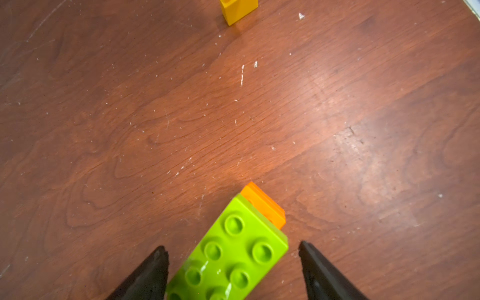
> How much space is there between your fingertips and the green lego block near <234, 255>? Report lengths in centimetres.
Around 1.8 centimeters
